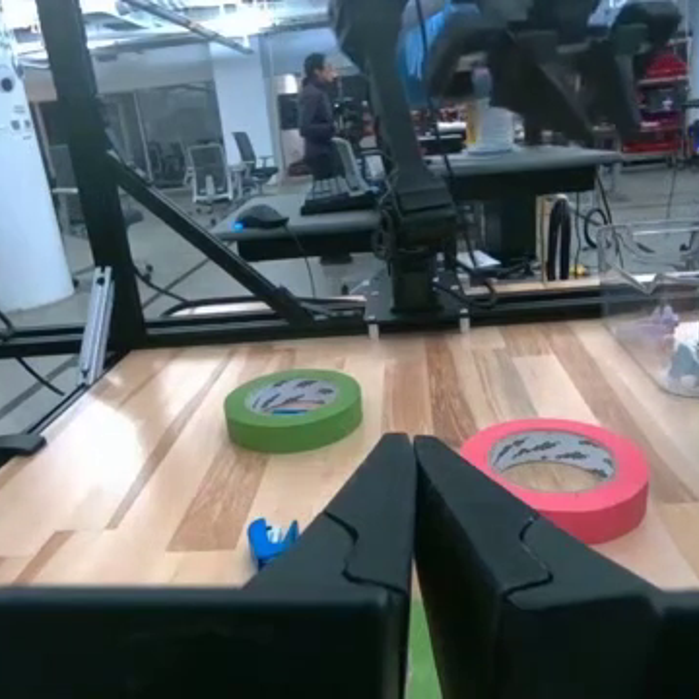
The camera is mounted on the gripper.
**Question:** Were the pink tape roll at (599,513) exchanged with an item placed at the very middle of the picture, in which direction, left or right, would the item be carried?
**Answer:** right

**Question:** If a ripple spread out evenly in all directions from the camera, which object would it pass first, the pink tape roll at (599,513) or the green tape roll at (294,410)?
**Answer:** the pink tape roll

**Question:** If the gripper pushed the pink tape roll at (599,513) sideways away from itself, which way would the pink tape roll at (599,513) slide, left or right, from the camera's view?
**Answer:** right

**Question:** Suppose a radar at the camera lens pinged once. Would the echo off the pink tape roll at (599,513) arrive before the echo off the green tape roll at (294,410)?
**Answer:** yes

